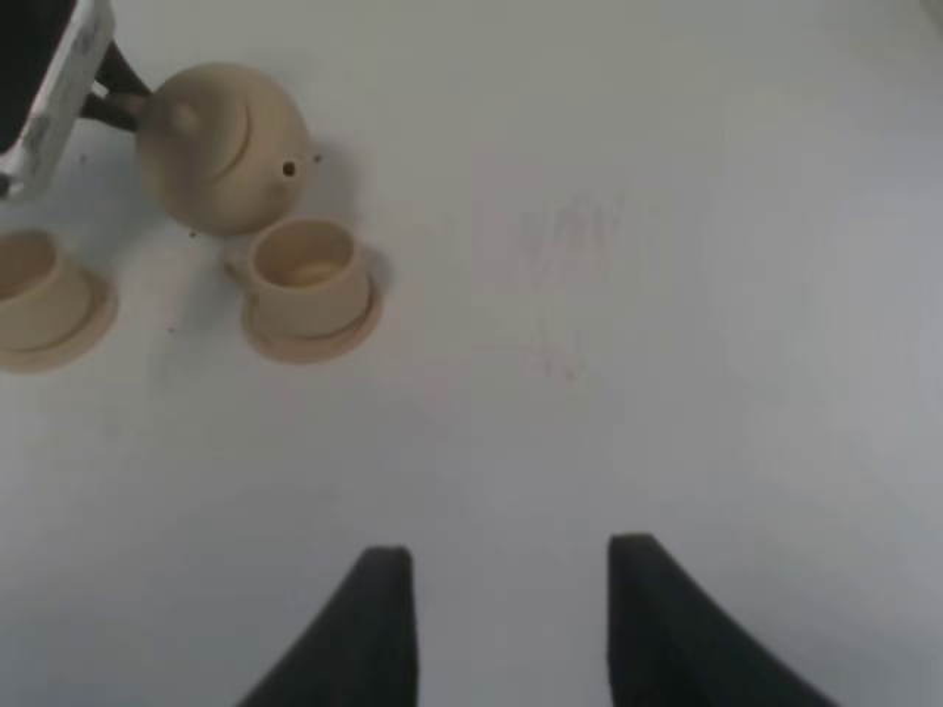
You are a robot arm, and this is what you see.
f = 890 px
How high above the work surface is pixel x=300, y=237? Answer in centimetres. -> 3.7 cm
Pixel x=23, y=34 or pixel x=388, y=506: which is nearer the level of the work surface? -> Pixel x=388, y=506
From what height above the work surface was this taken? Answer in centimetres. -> 36.5 cm
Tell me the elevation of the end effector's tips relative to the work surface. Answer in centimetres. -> 25.2 cm
